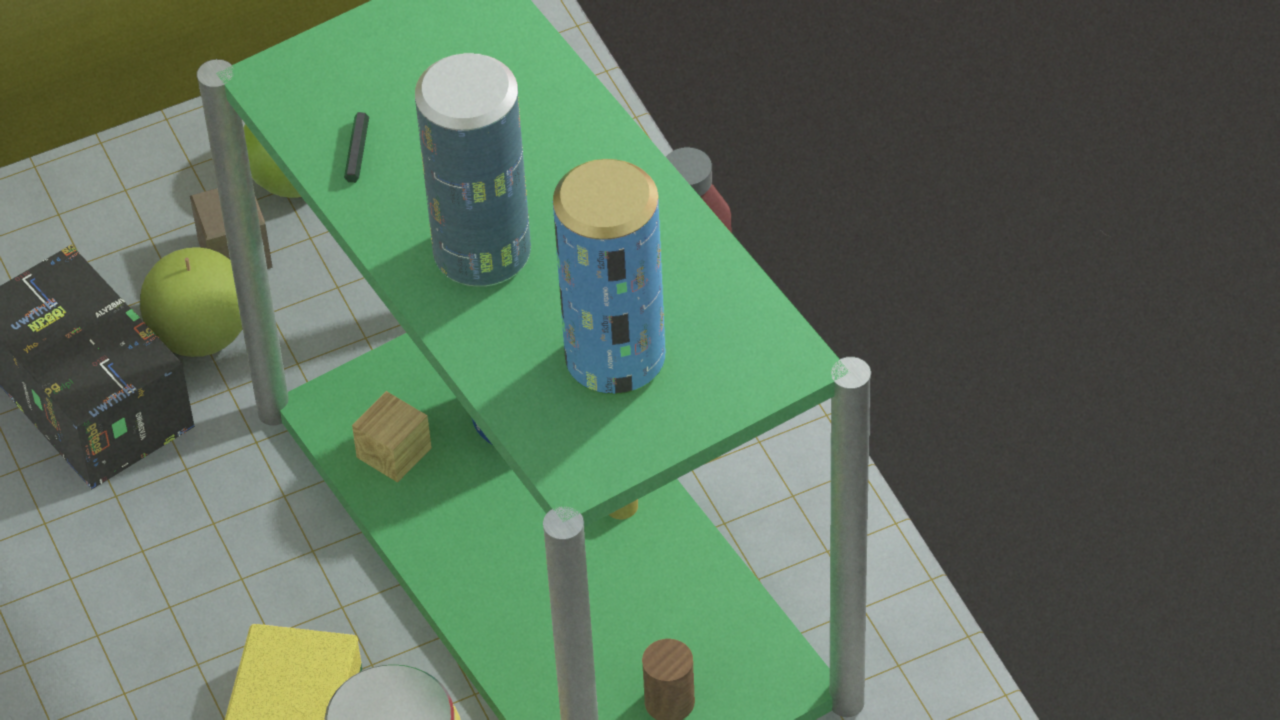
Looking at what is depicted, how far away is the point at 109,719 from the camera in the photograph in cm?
233.9

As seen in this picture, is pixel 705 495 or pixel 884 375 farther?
pixel 884 375

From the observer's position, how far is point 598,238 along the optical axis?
1.979m

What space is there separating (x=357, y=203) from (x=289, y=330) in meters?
0.362

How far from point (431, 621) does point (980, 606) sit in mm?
1051

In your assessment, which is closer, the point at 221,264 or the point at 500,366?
the point at 500,366

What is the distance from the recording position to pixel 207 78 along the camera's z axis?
2.233 meters

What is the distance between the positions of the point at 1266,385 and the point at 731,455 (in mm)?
1136

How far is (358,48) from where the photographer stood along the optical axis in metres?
2.244

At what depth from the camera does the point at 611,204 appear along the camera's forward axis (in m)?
1.987

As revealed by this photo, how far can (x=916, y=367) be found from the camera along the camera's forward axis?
11.464 feet

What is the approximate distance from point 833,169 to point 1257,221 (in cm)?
38.8

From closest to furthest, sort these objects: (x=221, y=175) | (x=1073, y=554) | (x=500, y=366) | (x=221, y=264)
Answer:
(x=500, y=366) → (x=221, y=175) → (x=221, y=264) → (x=1073, y=554)

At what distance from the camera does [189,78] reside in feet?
8.938

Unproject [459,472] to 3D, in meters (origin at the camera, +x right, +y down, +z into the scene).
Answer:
(-0.111, 0.069, 2.428)

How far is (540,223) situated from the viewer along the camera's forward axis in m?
2.158

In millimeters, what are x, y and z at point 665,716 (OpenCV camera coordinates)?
(15, 207, 2304)
